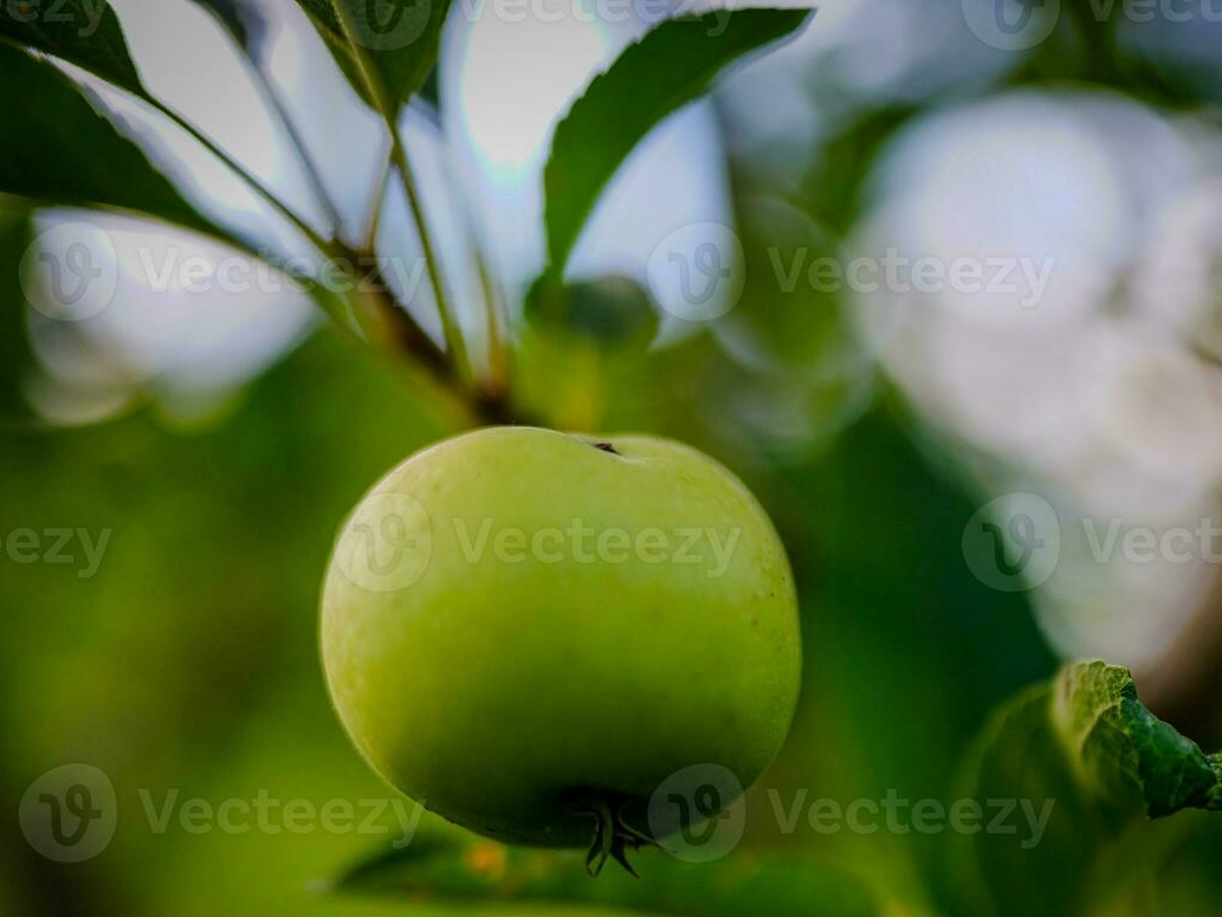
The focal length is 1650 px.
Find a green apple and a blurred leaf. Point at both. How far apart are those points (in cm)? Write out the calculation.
Green apple: at (560, 630), depth ≈ 16.1 cm
Blurred leaf: at (657, 890), depth ≈ 22.9 cm
Difference across the image ≈ 3.8 cm
Depth difference = 22.9 − 16.1 = 6.8 cm
Total distance = √(difference across the image² + depth difference²) = √(3.8² + 6.8²) = 7.8 cm
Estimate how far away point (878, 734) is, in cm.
26.7
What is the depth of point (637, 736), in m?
0.165
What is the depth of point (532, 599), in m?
0.161
